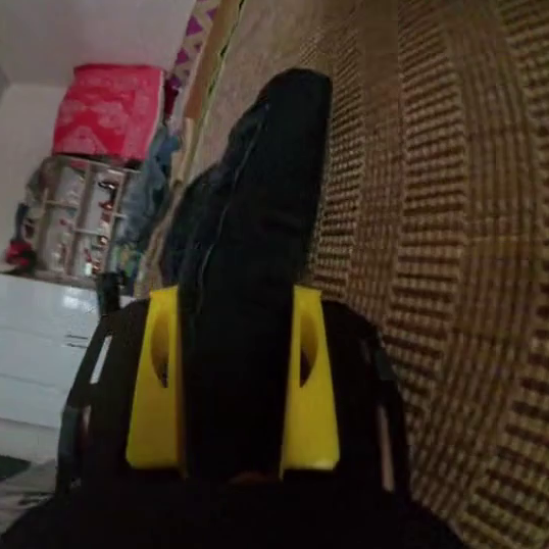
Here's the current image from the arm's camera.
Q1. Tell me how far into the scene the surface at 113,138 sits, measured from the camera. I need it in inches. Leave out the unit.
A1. 88.8

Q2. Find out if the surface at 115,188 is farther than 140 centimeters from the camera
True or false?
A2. true

